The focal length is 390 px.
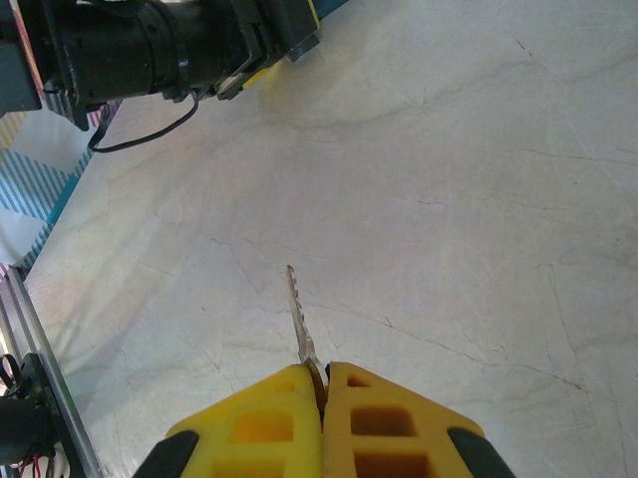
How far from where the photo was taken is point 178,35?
0.26m

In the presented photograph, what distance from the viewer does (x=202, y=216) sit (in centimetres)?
37.7

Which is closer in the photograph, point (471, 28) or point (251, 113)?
point (471, 28)

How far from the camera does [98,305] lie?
1.438ft

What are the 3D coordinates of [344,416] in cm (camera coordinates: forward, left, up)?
(6.8, -0.5, -3.1)

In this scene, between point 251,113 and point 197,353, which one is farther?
point 251,113

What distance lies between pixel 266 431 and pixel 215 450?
0.02 metres

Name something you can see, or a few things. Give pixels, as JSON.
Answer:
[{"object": "key", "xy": [297, 314]}]

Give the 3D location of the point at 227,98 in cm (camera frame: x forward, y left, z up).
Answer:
(34.0, 7.5, 12.4)

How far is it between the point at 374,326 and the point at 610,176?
14.9cm

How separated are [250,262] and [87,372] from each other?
24.1 cm

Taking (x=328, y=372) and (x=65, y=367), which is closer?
(x=328, y=372)

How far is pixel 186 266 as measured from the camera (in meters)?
0.37

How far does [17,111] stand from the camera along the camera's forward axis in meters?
0.22

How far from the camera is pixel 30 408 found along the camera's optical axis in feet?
1.33

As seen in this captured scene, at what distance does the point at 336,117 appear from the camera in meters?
0.32

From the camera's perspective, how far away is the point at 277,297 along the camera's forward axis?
0.29 m

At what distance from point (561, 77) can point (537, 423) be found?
0.619ft
